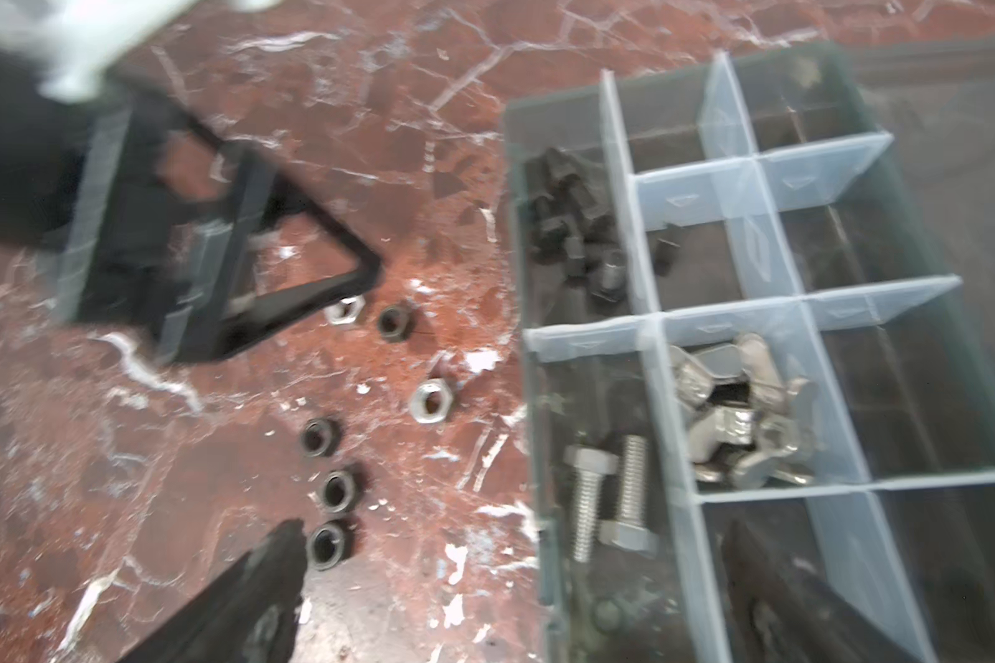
Right now, the dark-grey plastic organizer box at (x=743, y=150) is 22.2 cm from the gripper tips.
The lateral move that lines the hand up with the translucent plastic divider at (x=814, y=171) is 16.7 cm to the right.
For the fingertips to be even with the translucent plastic divider at (x=814, y=171), the arm must advance 16.8 cm.
The up/down move of the end effector in its own frame that lines it up with the translucent plastic divider at (x=814, y=171) is 4.3 cm up.
